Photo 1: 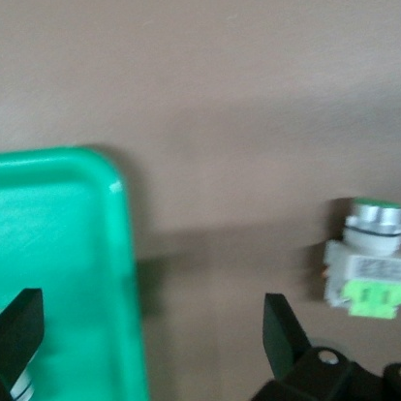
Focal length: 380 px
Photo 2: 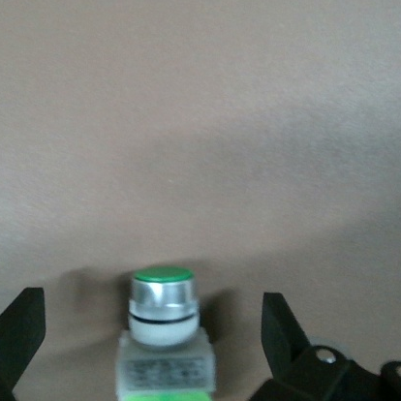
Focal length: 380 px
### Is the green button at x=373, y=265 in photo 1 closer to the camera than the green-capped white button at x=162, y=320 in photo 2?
Nope

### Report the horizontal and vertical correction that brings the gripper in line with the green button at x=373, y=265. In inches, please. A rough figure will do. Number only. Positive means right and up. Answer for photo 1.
(5, 0)

